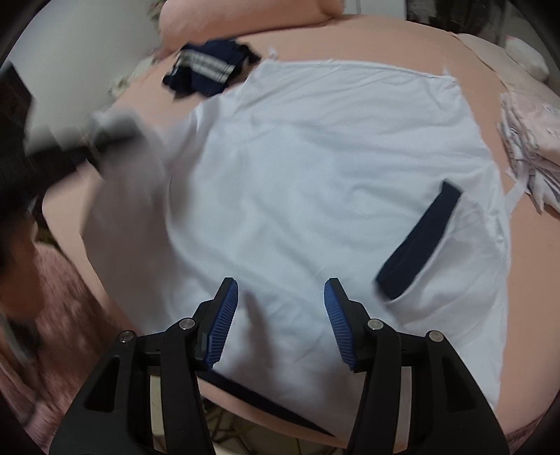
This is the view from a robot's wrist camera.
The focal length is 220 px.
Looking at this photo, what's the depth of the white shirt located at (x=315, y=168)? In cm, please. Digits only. 19.4
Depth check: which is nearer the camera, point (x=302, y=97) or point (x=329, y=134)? point (x=329, y=134)
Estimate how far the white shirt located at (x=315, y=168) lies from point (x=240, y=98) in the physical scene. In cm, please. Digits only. 19.8
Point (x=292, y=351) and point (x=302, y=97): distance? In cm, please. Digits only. 29.6
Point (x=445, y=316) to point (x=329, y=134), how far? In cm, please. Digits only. 20.3
